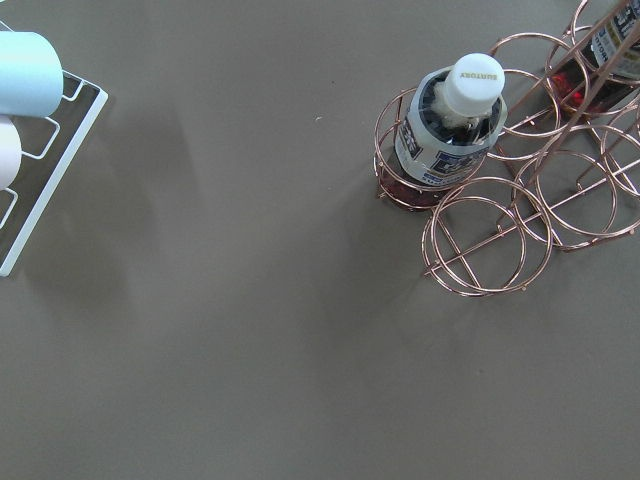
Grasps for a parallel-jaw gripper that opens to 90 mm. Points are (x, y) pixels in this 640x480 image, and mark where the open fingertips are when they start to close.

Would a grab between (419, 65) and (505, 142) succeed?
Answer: Yes

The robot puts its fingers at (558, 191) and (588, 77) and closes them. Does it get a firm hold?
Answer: No

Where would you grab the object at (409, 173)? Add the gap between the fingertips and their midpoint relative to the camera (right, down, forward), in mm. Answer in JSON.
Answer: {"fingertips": [[409, 93], [500, 141]], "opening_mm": 63, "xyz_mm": [81, -77, 284]}

